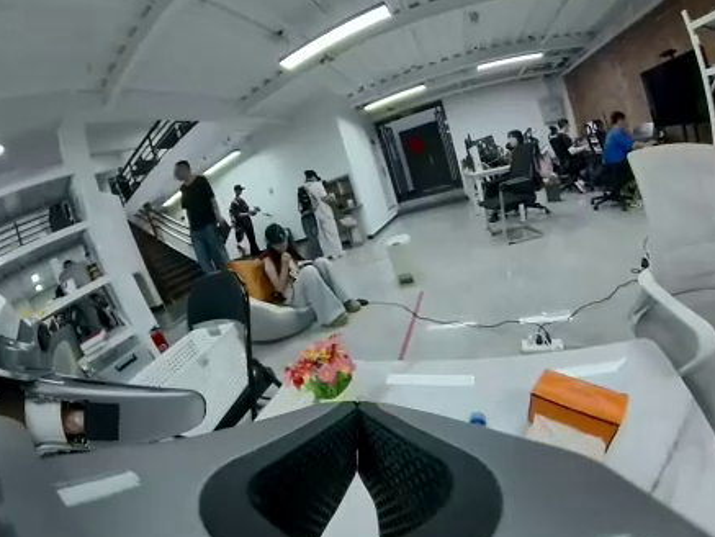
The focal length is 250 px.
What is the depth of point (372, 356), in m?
1.405
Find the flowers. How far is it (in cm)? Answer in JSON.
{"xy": [321, 369], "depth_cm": 45.5}
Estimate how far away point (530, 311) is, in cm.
127.2
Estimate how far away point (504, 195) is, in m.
2.174
